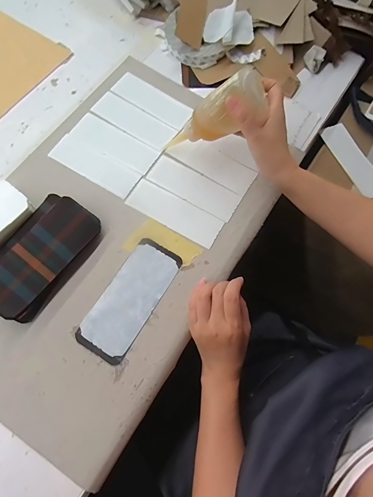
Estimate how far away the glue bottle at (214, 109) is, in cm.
39.9
